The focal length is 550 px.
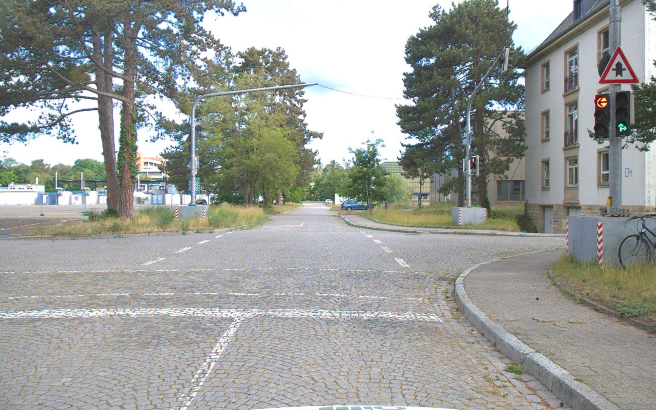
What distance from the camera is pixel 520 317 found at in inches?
273

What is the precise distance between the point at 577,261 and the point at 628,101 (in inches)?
254

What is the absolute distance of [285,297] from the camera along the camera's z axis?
8.64m

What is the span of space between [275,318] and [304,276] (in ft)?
11.4

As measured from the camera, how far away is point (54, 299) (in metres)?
8.66

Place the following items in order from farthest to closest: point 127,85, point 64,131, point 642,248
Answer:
1. point 64,131
2. point 127,85
3. point 642,248

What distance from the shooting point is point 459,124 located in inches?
1840

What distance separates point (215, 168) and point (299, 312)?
189 ft

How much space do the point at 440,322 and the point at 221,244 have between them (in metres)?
12.3

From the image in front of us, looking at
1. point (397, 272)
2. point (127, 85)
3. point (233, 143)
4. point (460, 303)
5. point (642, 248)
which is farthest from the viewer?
point (233, 143)

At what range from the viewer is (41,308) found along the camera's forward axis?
8.02 meters

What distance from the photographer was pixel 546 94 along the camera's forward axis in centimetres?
4106

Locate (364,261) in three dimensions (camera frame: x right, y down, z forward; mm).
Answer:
(774, 1398, 13561)

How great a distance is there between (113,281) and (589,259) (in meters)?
9.17

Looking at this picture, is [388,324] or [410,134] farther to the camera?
[410,134]

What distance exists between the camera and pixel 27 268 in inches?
500

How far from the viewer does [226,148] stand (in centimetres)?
5642

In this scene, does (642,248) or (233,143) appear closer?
(642,248)

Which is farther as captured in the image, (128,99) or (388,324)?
(128,99)

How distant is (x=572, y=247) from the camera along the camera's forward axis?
11872mm

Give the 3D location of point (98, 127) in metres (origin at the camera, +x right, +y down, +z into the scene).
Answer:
(-11.71, -3.52, 27.47)

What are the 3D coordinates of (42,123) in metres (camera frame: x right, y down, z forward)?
(-15.07, -3.87, 28.57)

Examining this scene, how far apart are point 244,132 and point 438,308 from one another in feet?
171
